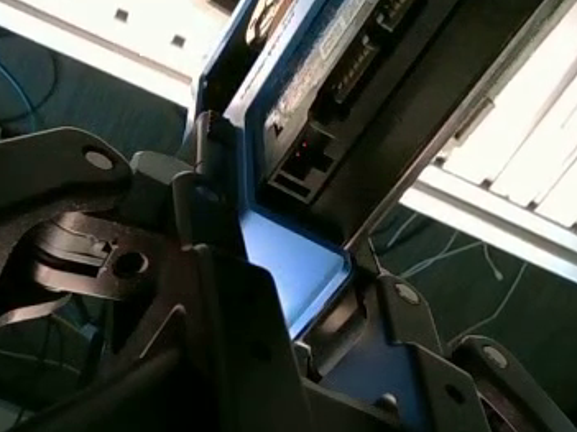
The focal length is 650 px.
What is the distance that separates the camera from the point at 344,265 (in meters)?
0.135

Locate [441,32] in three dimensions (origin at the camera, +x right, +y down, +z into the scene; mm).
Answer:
(27, -32, 119)

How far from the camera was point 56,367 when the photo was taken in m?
1.647

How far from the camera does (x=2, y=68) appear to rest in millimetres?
1265

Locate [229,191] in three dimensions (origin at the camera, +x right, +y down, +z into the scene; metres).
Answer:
(-0.012, -0.005, 0.134)

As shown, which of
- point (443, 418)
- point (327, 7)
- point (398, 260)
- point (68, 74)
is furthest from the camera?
point (398, 260)

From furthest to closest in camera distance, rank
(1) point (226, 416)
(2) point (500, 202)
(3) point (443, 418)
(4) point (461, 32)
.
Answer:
1. (2) point (500, 202)
2. (4) point (461, 32)
3. (3) point (443, 418)
4. (1) point (226, 416)

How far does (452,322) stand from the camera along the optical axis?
1.640 meters

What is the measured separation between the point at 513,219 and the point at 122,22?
0.312 meters

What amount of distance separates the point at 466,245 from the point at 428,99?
1444 mm

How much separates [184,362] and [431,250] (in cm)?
147.7

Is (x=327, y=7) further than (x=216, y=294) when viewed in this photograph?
Yes

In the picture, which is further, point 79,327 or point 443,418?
point 79,327

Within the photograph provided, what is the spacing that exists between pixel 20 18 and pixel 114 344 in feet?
1.208

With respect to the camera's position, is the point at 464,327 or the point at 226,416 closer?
the point at 226,416

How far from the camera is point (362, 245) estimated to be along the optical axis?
0.139 metres

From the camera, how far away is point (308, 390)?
0.302 ft

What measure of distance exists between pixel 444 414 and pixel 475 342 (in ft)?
0.123

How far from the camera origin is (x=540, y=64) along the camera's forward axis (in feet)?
1.443

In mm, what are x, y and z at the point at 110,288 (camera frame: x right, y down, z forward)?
(-30, 12, 109)

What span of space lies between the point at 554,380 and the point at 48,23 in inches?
66.71

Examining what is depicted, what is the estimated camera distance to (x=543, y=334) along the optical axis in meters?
1.675

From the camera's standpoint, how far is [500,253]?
5.035 ft
